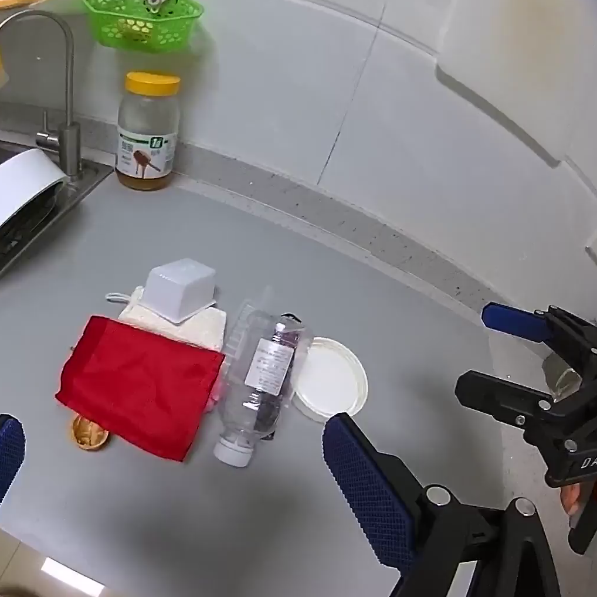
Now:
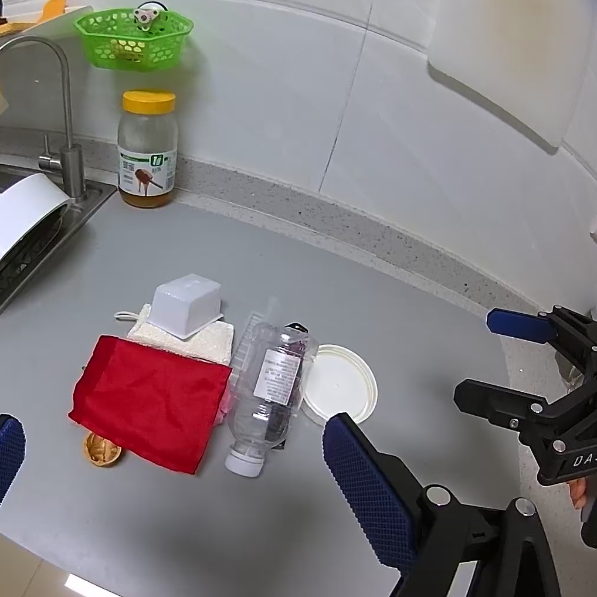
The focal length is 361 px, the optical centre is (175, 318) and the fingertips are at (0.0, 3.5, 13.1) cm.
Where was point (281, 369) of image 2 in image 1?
[274, 359]
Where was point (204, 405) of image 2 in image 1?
[195, 391]
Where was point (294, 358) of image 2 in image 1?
[287, 348]
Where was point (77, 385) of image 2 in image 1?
[65, 365]
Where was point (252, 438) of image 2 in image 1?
[242, 427]
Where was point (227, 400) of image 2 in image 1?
[218, 387]
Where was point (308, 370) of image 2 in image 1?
[301, 361]
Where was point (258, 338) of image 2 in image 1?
[253, 325]
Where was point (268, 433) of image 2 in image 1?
[257, 423]
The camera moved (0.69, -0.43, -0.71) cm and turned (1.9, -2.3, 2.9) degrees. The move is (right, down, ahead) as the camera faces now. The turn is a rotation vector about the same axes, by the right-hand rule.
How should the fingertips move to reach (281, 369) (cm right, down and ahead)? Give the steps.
In image 1: (274, 359)
Lens distortion: too large to triangulate
Estimated depth: about 32.1 cm
Right of the camera: about 9.9 cm
Down from the camera: about 4.7 cm
From the fingertips = (right, down, depth) - fingertips = (9.9, 4.7, 32.1) - (0.0, 3.5, 13.1) = (9.9, 1.2, 19.0) cm
Between the fingers? no
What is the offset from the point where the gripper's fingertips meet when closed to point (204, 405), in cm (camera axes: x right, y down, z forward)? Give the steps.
In image 1: (195, 391)
Lens distortion: too large to triangulate
Estimated depth: about 28.2 cm
Right of the camera: about 2.4 cm
Down from the camera: about 6.9 cm
From the fingertips = (right, down, depth) - fingertips = (2.4, 6.9, 28.2) - (0.0, 3.5, 13.1) = (2.4, 3.4, 15.1) cm
Between the fingers? no
